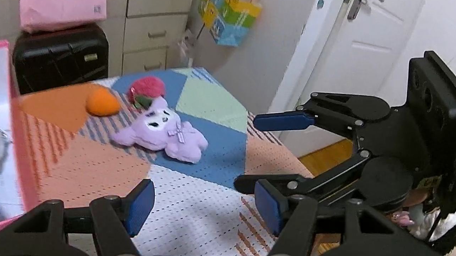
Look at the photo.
With x growing to the right, is centre_x minus the orange plush's x greater than zero? Answer in JSON.
Answer:
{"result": "yes"}
Would the orange plush have to move leftward in the picture to reach its centre? Answer in JSON.
Answer:
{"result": "no"}
